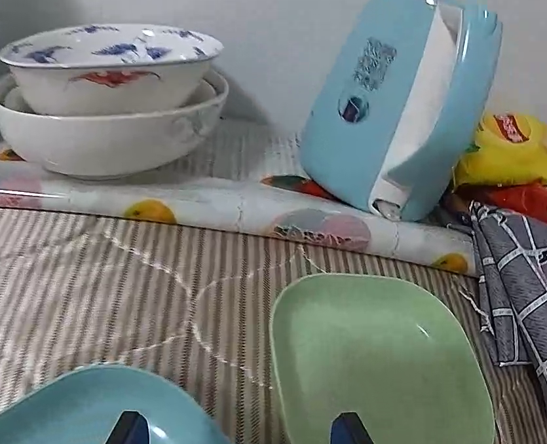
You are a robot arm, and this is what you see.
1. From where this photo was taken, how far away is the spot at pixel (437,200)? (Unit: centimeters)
36.9 centimeters
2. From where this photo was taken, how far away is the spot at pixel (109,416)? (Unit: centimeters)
16.1 centimeters
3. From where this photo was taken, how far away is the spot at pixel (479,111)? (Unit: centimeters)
23.4 centimeters
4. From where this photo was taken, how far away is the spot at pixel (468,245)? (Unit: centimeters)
32.5 centimeters
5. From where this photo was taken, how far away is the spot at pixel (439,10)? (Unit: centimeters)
24.6 centimeters
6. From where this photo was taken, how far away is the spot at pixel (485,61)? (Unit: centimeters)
22.3 centimeters
